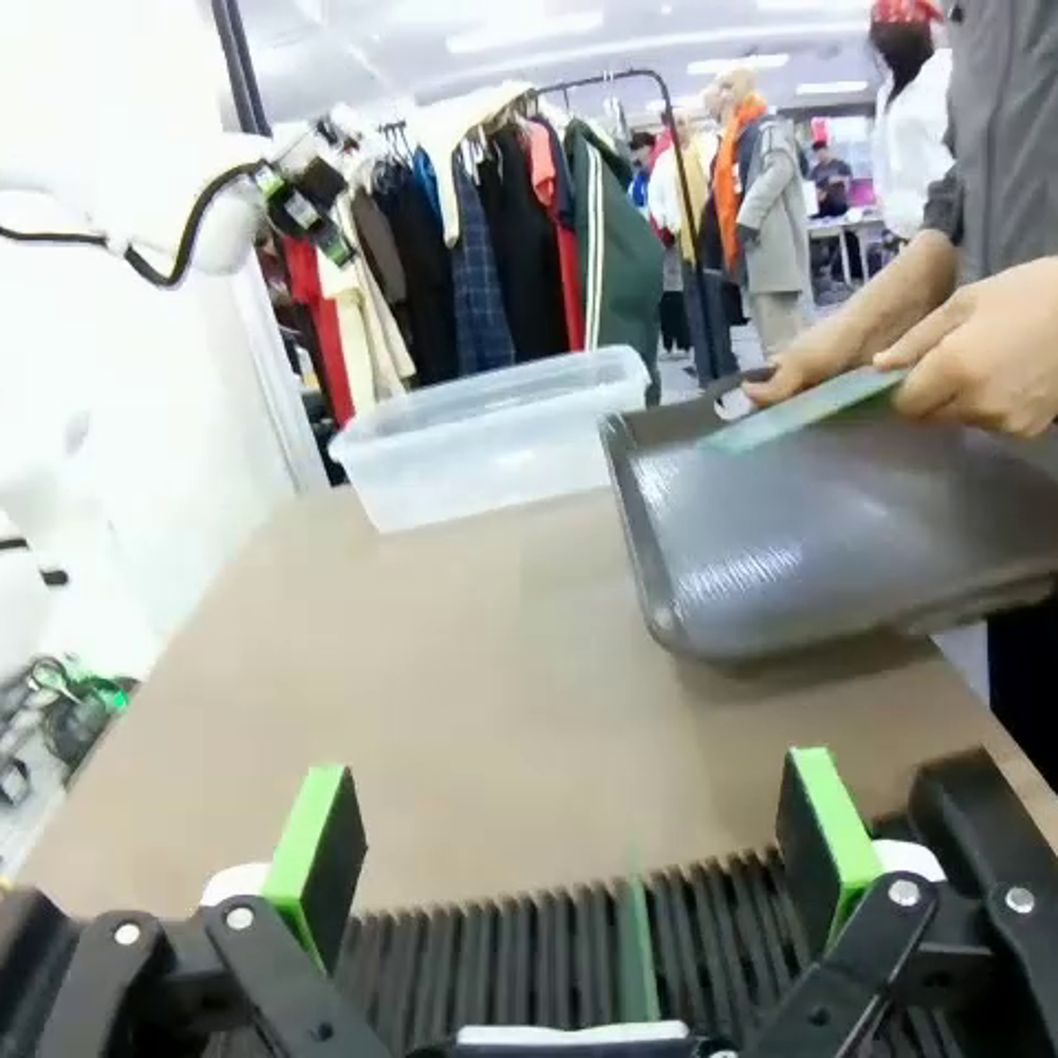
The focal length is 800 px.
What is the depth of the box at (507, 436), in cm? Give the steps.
Real size ≈ 28.9 cm
Opposite edges: (347, 471), (636, 409)
Apparent size = √((636 - 347)² + (471 - 409)²) = 296 px
Depth = focal length · real size / apparent size = 800 · 28.9 / 296 = 78.1 cm
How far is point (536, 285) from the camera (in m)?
1.854
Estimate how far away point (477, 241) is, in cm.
180.5
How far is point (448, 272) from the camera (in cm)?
189.1
